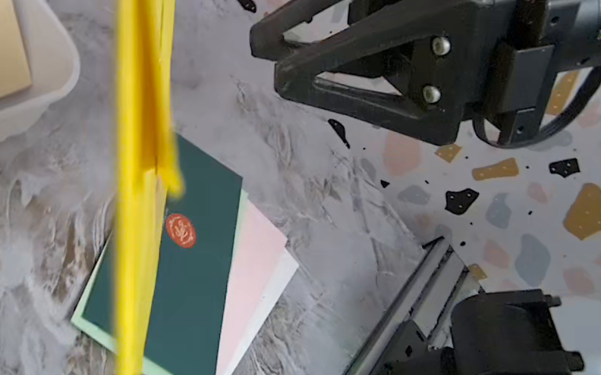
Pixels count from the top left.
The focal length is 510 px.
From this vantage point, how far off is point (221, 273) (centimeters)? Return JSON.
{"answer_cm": 44.7}

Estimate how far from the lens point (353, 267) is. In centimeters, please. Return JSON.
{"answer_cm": 61.5}

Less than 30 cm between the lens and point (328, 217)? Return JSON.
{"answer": false}

